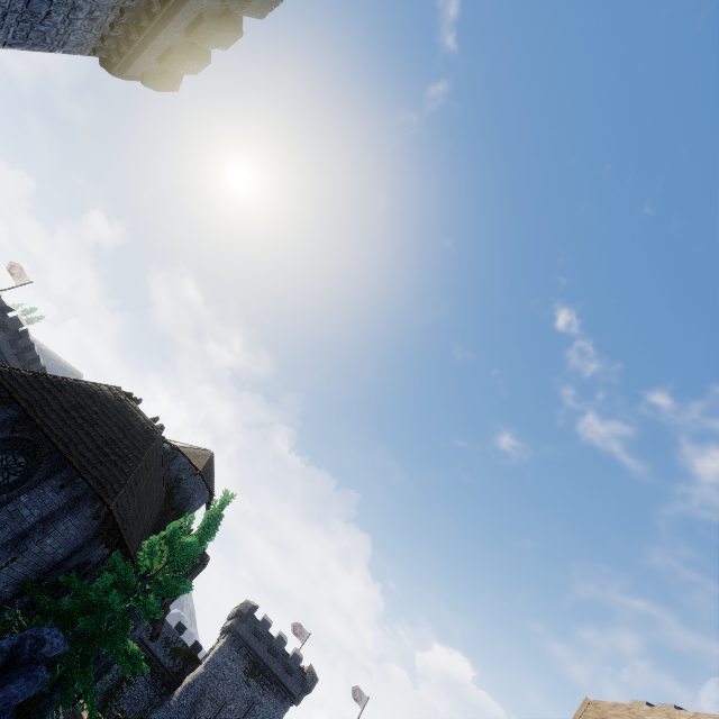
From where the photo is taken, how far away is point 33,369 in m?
45.7

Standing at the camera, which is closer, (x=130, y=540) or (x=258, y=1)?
(x=258, y=1)

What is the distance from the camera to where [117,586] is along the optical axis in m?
12.9

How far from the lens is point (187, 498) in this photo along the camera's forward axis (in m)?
24.9

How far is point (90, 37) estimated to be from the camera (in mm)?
13953

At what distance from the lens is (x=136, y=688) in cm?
3753

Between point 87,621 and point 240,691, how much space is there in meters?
38.2

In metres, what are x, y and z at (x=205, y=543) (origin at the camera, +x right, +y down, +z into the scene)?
(-6.48, 7.70, 15.08)

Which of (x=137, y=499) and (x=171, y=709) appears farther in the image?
(x=171, y=709)

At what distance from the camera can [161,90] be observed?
58.3 ft

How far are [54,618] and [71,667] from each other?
189 centimetres

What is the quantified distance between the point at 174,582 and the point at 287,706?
38449 millimetres

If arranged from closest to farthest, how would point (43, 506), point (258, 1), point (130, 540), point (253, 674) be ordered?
point (43, 506), point (258, 1), point (130, 540), point (253, 674)

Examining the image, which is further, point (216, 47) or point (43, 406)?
point (216, 47)

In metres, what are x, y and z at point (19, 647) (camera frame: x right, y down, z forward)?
(-9.45, 8.02, 10.00)

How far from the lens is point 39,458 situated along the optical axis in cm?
1252

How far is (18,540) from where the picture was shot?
35.9 feet

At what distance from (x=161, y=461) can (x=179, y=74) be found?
63.3ft

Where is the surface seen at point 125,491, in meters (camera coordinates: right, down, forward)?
(-8.58, 4.84, 13.17)

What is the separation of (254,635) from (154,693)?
1082 cm

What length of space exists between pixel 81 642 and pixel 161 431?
732cm

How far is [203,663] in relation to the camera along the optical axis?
38969mm

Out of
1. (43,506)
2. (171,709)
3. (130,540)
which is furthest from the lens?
(171,709)
